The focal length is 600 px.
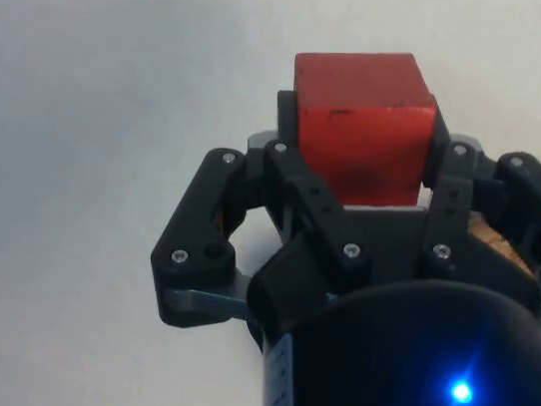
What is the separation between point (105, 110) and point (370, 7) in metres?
0.18

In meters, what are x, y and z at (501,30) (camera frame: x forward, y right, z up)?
(0.405, 0.154, 0.115)

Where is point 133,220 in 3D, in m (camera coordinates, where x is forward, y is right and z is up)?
(0.464, -0.104, -0.014)

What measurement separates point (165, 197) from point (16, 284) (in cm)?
14.4

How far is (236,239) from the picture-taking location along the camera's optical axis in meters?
0.48

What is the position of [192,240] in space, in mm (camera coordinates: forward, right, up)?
(155, -20, -10)

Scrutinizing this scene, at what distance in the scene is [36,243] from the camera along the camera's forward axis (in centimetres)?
46.6

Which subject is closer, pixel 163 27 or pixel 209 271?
pixel 209 271

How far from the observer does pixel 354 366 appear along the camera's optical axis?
0.355ft

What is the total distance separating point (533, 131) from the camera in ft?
1.50

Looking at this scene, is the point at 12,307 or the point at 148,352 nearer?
the point at 12,307

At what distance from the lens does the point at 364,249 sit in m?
0.14

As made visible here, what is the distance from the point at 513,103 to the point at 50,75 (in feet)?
1.05

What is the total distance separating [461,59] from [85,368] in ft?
1.35

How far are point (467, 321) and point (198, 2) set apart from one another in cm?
30.7

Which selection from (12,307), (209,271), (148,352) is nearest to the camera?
(209,271)

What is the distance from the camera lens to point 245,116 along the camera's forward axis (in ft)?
1.38

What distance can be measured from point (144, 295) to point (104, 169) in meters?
0.13

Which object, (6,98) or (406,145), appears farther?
(6,98)

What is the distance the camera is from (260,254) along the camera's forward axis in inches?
19.58

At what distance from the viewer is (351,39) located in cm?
39.7

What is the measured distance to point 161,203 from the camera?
0.46m

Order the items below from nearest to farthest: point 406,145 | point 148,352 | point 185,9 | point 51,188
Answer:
1. point 406,145
2. point 185,9
3. point 51,188
4. point 148,352
